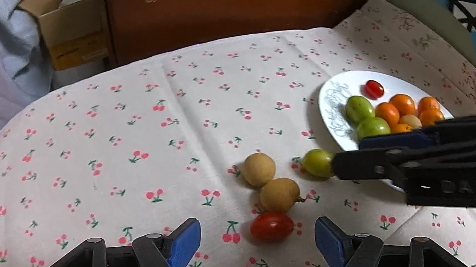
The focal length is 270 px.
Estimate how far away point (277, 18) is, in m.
0.41
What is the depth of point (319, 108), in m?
0.27
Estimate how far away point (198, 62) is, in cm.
31.8
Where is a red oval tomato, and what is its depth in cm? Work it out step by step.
Location: (272, 225)
Edge pixels: (249, 227), (294, 227)
Size in the image = 294 - 249 = 45 px
Real size ≈ 3.1 cm
Distance from the camera = focal length · real size / size in the image = 270 · 3.1 / 45 = 18.6 cm
